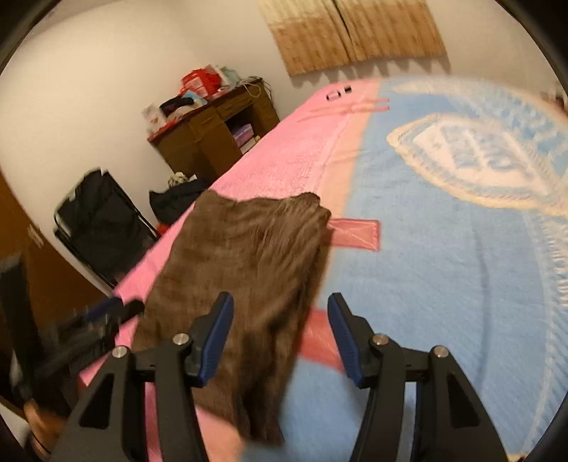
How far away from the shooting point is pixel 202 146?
144.3 cm

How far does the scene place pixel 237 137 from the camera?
68.97 inches

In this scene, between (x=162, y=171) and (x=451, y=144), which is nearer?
(x=451, y=144)

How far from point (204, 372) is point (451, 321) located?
5.80 inches

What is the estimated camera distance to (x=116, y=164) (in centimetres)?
129.3

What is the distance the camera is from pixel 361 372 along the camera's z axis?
6.0 cm

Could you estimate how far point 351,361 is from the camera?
0.070m

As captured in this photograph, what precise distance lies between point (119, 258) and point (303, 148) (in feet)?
4.883

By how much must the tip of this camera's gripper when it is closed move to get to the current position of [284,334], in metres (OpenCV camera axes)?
(0.004, 0.027, 0.012)

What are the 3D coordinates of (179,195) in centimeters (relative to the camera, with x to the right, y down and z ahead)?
(-78.0, -37.7, 159.0)

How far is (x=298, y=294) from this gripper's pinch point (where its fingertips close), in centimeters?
3.2

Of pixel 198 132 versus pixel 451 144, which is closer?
pixel 451 144

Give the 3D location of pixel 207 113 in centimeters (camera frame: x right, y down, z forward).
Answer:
(-53.6, -99.7, 139.3)

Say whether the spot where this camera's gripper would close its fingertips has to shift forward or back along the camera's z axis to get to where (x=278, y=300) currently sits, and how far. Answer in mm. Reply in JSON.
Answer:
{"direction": "forward", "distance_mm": 24}

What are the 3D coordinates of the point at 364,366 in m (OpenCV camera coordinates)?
(0.030, 0.043, 0.062)

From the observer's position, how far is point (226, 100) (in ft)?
4.930

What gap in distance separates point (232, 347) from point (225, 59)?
2.529 m

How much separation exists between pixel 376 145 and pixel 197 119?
149.5 centimetres

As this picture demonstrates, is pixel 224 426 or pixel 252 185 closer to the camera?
pixel 224 426

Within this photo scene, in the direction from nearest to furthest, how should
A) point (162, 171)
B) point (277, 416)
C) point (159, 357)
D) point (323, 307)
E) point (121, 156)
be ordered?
point (159, 357) → point (277, 416) → point (323, 307) → point (121, 156) → point (162, 171)

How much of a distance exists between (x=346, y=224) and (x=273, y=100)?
2238 millimetres

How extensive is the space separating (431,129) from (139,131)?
1.944 m

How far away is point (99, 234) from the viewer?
3.648 feet

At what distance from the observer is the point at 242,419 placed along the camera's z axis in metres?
0.103

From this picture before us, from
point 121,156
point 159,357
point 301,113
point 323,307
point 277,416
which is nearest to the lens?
point 159,357

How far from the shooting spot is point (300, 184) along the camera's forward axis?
0.287 m

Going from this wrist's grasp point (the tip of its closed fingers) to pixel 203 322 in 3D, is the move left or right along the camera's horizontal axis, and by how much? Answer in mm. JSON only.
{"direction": "left", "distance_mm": 33}
